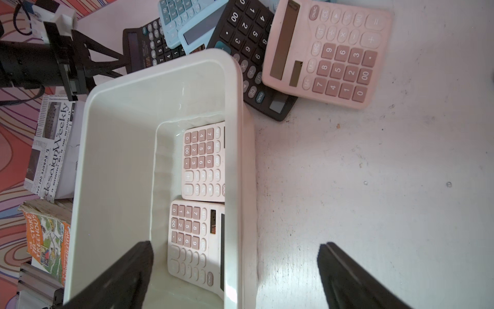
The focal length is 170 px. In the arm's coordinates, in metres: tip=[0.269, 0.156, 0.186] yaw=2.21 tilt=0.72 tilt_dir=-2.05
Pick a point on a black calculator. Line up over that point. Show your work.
Black calculator: at (240, 33)
Going straight down, the gripper lands at: (282, 210)
Error right in the image ≈ -0.040 m
Error up in the image ≈ 0.230 m
Image right, in the arm's axes = (cos(yaw), sin(yaw)) = (cos(2.21), sin(2.21)) = (-0.597, 0.803)
Image up, in the arm's axes = (-sin(yaw), cos(yaw)) = (-0.803, -0.597)
Move = error right * image right + error up * image up = -0.040 * (-0.597, 0.803) + 0.230 * (-0.803, -0.597) = (-0.161, -0.169) m
Target = tip + move = (0.269, 0.156) + (-0.161, -0.169) = (0.108, -0.013) m
Length of the move = sqrt((-0.161)^2 + (-0.169)^2) = 0.233 m
Already lined up (within 0.02 m)? 0.233 >= 0.02, so no
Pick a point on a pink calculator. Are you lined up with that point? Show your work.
Pink calculator: at (328, 40)
Going straight down, the gripper lands at: (282, 210)
Error right in the image ≈ 0.073 m
Error up in the image ≈ 0.214 m
Image right, in the arm's axes = (cos(yaw), sin(yaw)) = (cos(2.21), sin(2.21)) = (-0.597, 0.803)
Image up, in the arm's axes = (-sin(yaw), cos(yaw)) = (-0.803, -0.597)
Move = error right * image right + error up * image up = 0.073 * (-0.597, 0.803) + 0.214 * (-0.803, -0.597) = (-0.215, -0.069) m
Target = tip + move = (0.269, 0.156) + (-0.215, -0.069) = (0.054, 0.087) m
Length of the move = sqrt((-0.215)^2 + (-0.069)^2) = 0.226 m
Lined up (within 0.02 m)? 0.226 >= 0.02, so no
